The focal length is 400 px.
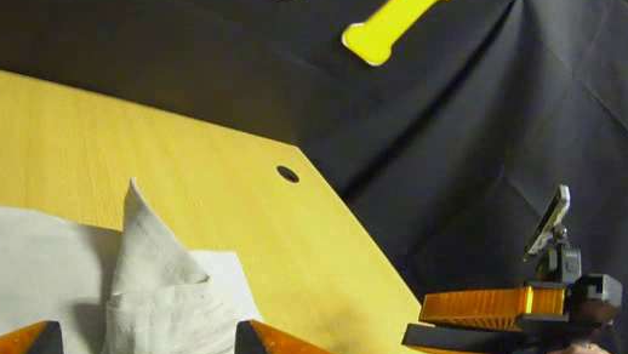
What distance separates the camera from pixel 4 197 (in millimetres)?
308

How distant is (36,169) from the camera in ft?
1.218

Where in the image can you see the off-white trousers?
[58,304]

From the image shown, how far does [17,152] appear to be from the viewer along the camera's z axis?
0.367m

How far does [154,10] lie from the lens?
1.386 feet

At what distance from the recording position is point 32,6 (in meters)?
0.334
